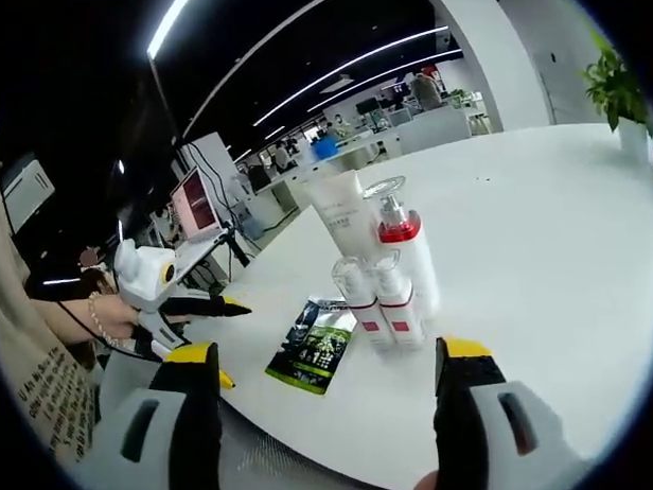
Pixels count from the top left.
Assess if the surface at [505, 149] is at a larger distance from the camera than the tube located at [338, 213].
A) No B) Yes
B
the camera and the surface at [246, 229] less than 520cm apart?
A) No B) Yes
B
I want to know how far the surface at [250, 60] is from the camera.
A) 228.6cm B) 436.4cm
A
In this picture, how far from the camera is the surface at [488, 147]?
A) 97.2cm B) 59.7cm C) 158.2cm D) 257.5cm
B
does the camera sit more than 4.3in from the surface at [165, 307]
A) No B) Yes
B
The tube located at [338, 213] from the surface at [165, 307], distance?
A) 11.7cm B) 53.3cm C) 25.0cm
C
